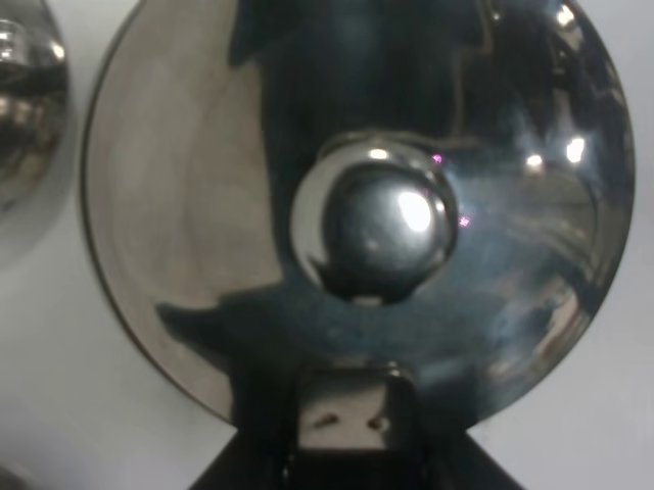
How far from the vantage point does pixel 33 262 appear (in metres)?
0.20

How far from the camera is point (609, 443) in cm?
17.1

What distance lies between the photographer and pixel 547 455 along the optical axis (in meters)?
0.17

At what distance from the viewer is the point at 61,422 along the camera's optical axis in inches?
7.65

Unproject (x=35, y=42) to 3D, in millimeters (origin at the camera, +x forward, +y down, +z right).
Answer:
(188, -62, -89)

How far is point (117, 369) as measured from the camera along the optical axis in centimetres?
19.2

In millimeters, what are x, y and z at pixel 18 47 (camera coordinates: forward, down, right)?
(185, -59, -93)

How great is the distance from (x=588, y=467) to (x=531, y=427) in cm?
1.8

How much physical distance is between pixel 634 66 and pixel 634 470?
0.11 metres

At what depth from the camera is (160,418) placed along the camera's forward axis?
189mm

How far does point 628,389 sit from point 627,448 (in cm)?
1.6

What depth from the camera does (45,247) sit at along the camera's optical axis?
198 millimetres

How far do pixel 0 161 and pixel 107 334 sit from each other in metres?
0.06

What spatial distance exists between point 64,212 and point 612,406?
172 mm

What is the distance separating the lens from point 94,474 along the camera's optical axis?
0.632ft

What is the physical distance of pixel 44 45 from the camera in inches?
7.44

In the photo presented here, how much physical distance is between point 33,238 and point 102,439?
0.07 meters

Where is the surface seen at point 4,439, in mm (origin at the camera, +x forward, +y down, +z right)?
(199, 61, -105)
